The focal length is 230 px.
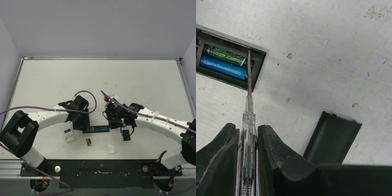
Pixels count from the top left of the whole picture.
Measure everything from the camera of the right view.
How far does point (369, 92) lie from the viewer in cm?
22.2

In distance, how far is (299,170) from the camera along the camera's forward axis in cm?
7.2

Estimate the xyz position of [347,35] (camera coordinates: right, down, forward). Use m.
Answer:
(0.044, -0.053, 0.202)

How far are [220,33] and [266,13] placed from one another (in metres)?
0.045

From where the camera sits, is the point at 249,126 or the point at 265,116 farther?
the point at 265,116

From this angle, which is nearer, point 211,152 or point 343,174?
point 343,174

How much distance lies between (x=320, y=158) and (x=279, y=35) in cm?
12.9

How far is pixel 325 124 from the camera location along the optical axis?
0.227 m

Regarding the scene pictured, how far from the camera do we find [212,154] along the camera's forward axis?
8.4cm

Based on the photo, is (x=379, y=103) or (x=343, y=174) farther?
(x=379, y=103)

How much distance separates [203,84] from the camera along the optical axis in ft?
0.694

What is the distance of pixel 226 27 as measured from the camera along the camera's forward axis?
19.3 cm

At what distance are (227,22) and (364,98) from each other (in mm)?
143

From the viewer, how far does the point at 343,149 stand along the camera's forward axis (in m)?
0.235

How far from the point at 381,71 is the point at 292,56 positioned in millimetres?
79

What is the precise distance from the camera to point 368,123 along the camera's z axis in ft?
0.769

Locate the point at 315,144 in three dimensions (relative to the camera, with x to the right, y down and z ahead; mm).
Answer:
(20, 46, 234)

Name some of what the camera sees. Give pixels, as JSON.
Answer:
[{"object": "screwdriver", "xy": [248, 105]}]
